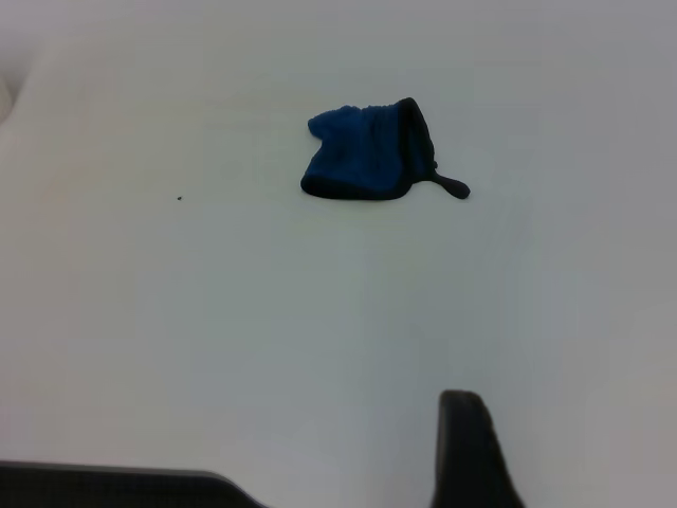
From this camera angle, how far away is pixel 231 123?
0.641 meters

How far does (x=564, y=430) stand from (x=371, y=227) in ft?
0.739

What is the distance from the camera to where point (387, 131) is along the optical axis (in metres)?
0.606

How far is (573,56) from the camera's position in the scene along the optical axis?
0.676 m

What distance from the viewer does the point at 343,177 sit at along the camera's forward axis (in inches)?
23.08

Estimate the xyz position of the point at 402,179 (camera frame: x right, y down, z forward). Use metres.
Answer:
(0.064, -0.074, 0.589)

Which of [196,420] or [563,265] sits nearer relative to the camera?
[196,420]

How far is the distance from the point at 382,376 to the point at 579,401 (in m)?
0.145

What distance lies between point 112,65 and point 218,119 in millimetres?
146

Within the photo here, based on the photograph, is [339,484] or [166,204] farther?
[166,204]

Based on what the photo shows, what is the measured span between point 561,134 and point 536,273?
161 mm

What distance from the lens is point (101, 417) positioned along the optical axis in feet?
1.588

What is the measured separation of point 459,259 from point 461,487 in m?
0.469

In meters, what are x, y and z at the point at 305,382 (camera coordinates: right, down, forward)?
(-0.021, 0.094, 0.493)

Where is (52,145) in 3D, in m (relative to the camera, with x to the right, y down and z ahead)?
(-0.273, -0.111, 0.633)

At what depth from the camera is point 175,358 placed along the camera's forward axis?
507mm

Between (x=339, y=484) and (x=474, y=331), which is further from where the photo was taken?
(x=474, y=331)

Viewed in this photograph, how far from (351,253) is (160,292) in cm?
16.5

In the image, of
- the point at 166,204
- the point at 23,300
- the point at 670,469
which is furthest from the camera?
the point at 166,204

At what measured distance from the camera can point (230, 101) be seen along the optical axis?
659mm

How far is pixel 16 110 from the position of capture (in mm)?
660

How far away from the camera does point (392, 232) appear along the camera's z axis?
56.5cm

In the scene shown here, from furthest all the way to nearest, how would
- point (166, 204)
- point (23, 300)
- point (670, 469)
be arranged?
point (166, 204)
point (23, 300)
point (670, 469)
